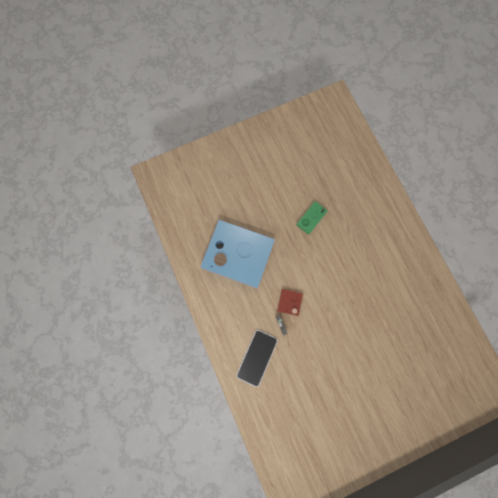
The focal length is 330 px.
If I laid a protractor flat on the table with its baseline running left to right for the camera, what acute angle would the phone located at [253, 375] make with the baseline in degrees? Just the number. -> 66
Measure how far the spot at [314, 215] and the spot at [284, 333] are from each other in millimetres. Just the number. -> 363
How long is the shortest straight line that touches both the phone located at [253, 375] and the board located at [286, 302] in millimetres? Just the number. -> 70
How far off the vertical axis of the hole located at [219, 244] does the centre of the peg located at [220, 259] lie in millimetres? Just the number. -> 45
